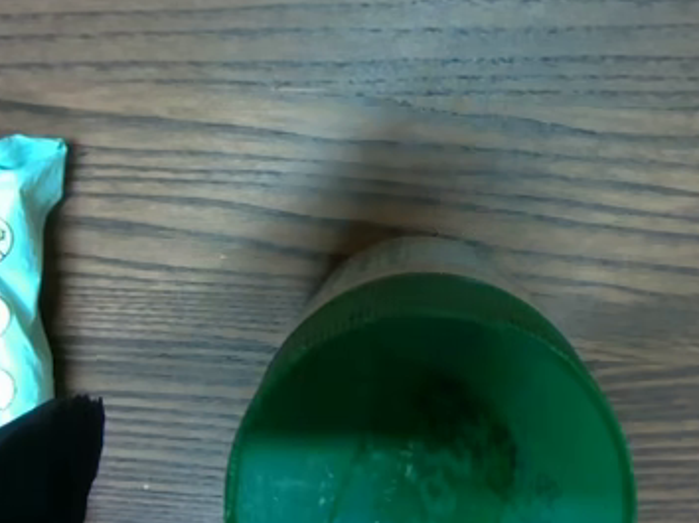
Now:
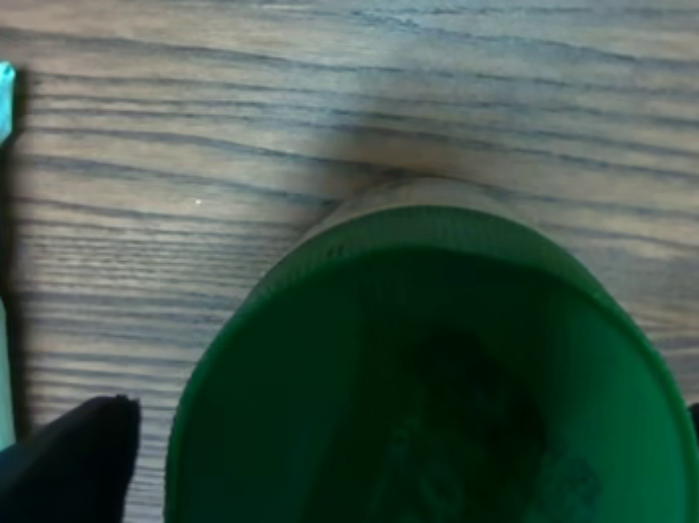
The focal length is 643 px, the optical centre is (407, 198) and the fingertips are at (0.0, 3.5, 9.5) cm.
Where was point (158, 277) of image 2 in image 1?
[187, 322]
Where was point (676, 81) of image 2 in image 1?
[632, 152]
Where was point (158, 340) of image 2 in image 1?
[187, 378]
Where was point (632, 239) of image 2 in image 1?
[599, 286]
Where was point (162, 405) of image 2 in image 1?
[191, 436]
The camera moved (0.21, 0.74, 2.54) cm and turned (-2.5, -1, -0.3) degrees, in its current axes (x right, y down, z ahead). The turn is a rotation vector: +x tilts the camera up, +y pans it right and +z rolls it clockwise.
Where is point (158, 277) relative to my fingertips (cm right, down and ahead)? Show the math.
Match in image 1: (187, 322)
Lens distortion: small
Corrected for the turn = (187, 322) rotated by (2.5, 1, 0.3) degrees = (200, 291)
Shift in x = 200 - 158 = 42 px
Pixels from centre = 200 - 407 = -207 px
Depth = (focal length × move right - pixels from centre × move ahead) / shift = (643 × 0.21 - (-207) × 2.54) / 42 = (135.03 - (-525.78)) / 42 = 660.81 / 42 = 15.7 cm
Right of the camera = (x - centre x) × depth / focal length = (158 - 407) × 15.7 / 643 = -6.1 cm
Down from the camera = (y - centre y) × depth / focal length = (277 - 198) × 15.7 / 643 = 1.9 cm
From the fingertips = (right, down, depth) - fingertips = (-6.1, 1.9, 15.7) - (0.0, 3.5, 9.5) = (-6.1, -1.6, 6.2) cm
If I closed now, would that point be between the fingertips? no
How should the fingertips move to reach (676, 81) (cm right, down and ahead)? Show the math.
Match in image 1: (632, 152)
Lens distortion: small
Corrected for the turn = (632, 152) rotated by (2.5, 1, 0.3) degrees = (646, 125)
Shift in y = 125 - 81 = 44 px
Pixels from centre = 125 - 198 = -73 px
Depth = (focal length × move down - pixels from centre × move ahead) / shift = (643 × 0.74 - (-73) × 2.54) / 44 = (475.82 - (-185.42)) / 44 = 661.24 / 44 = 15.0 cm
Right of the camera = (x - centre x) × depth / focal length = (676 - 407) × 15.0 / 643 = 6.3 cm
Down from the camera = (y - centre y) × depth / focal length = (81 - 198) × 15.0 / 643 = -2.7 cm
From the fingertips = (right, down, depth) - fingertips = (6.3, -2.7, 15.0) - (0.0, 3.5, 9.5) = (6.3, -6.2, 5.5) cm
If I closed now, would that point be between the fingertips? no
